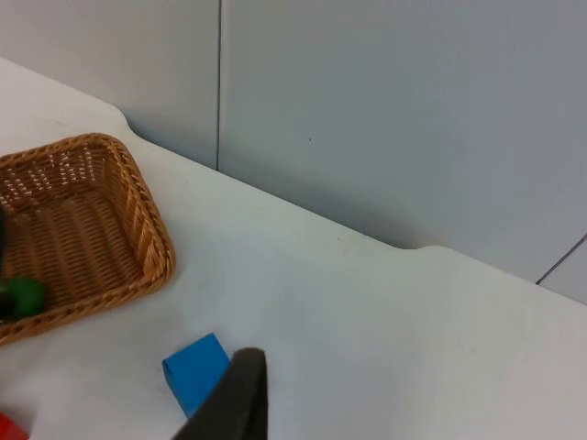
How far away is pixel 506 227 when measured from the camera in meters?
0.576

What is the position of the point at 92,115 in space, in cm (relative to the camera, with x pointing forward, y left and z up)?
(67.8, 24.1, 14.5)

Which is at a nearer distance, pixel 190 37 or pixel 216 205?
pixel 190 37

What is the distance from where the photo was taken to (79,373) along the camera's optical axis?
1.676 feet

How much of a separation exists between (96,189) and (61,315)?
0.173 meters

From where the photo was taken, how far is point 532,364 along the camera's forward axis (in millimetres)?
572

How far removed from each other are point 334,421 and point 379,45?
335 mm

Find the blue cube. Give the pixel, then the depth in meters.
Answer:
(194, 371), 0.474 meters

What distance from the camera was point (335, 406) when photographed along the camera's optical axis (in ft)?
1.715

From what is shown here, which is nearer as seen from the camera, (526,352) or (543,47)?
(543,47)

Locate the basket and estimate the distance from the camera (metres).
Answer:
(138, 221), 0.547 metres

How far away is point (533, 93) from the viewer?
445mm

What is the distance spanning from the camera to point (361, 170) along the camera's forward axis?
1.962 ft

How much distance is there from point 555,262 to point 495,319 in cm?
8.5

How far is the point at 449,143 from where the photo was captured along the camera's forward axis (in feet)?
1.706

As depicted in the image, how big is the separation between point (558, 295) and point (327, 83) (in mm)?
347

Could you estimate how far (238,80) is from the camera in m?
0.573

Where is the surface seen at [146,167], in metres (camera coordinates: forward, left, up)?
(0.650, 0.169, 0.080)

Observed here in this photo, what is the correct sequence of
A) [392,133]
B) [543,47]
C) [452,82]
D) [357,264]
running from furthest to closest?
[357,264], [392,133], [452,82], [543,47]
